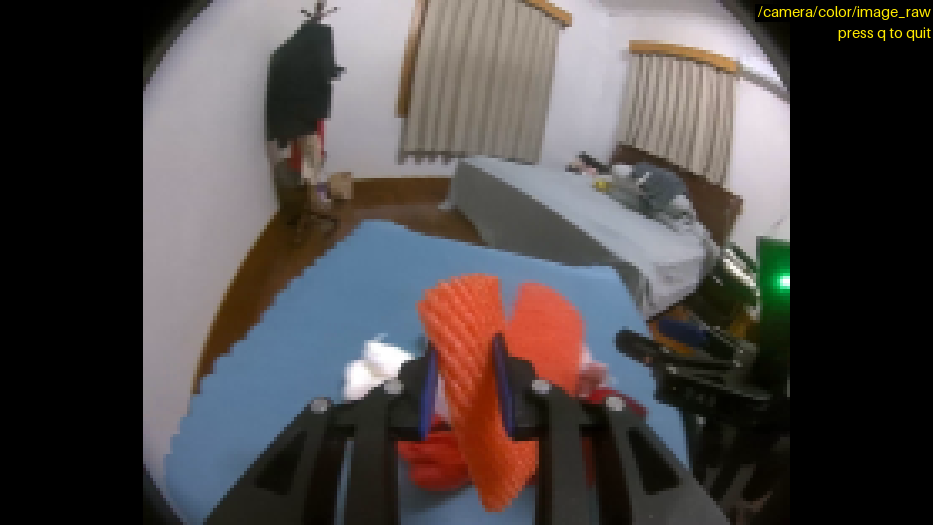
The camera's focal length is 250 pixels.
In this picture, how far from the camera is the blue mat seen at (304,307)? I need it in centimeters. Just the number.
29

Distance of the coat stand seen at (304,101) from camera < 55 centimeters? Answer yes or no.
no

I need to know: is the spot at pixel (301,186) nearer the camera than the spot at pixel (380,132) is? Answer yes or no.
yes

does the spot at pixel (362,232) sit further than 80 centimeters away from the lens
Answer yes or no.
no

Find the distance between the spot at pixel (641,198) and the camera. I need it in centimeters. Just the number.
143

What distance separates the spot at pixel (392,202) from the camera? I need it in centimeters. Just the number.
207

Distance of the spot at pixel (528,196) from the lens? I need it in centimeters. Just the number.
121

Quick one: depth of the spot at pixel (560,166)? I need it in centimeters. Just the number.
283

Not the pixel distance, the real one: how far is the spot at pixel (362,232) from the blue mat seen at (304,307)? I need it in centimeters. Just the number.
24

